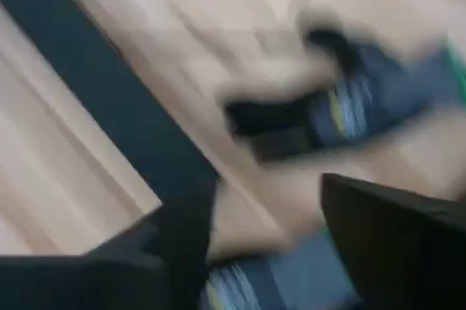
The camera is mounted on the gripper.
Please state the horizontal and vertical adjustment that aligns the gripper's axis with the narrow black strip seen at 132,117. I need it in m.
Left: 0.112 metres, down: 0.048 metres.
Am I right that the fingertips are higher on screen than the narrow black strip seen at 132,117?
No.
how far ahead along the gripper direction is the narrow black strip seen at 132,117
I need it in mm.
Around 214 millimetres.
